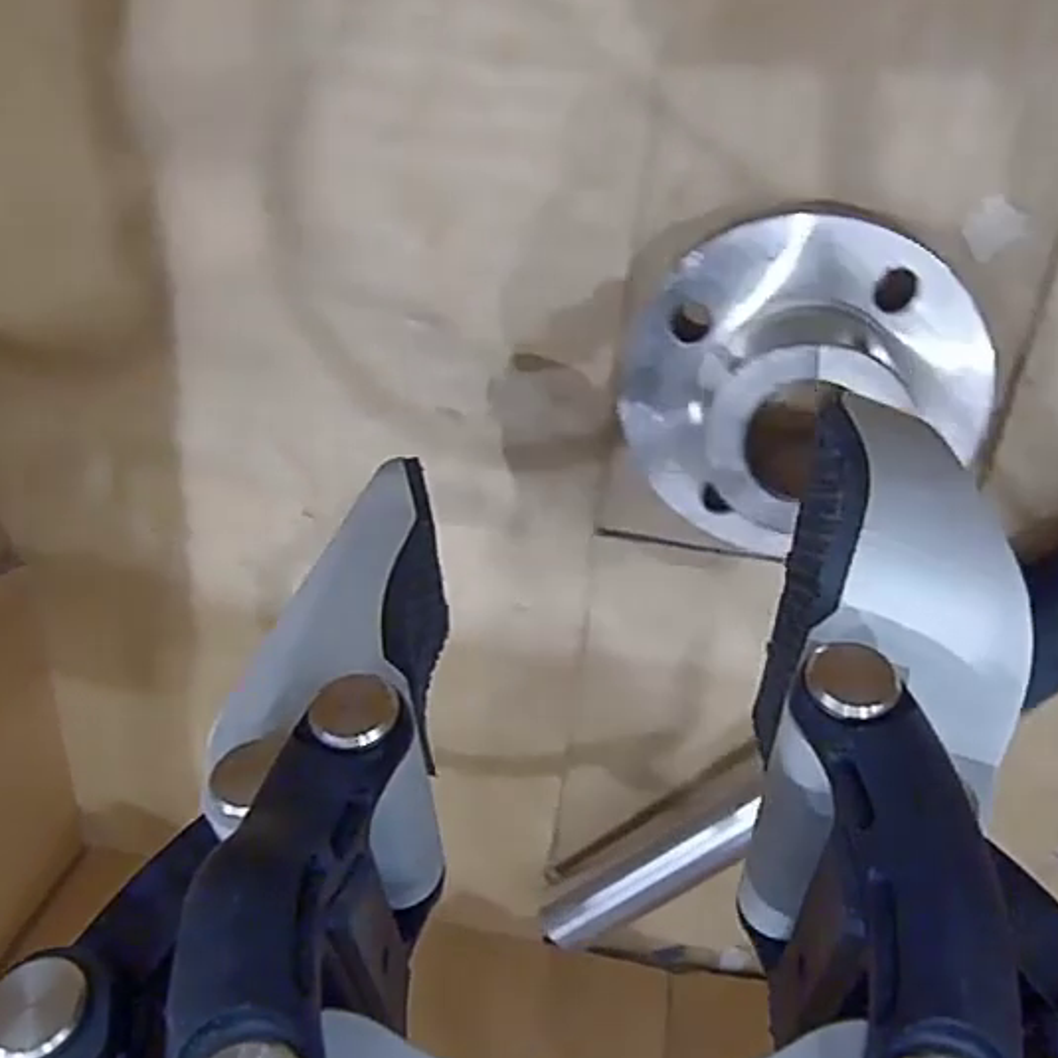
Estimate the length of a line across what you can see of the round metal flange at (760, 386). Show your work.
True span ≈ 5.9 cm
Edges: (627, 447), (970, 292)
Span in the image = √((970 - 627)² + (447 - 292)²) = 376 px
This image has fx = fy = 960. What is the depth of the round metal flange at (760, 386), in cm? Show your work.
Distance = focal length × true span / span in the image = 960 × 5.9 / 376 = 15.1 cm
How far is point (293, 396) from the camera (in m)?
0.164
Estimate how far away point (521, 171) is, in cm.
14.2
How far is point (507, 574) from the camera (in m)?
0.175
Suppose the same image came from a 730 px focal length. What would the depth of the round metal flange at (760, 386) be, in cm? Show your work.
Distance = focal length × true span / span in the image = 730 × 5.9 / 376 = 11.5 cm
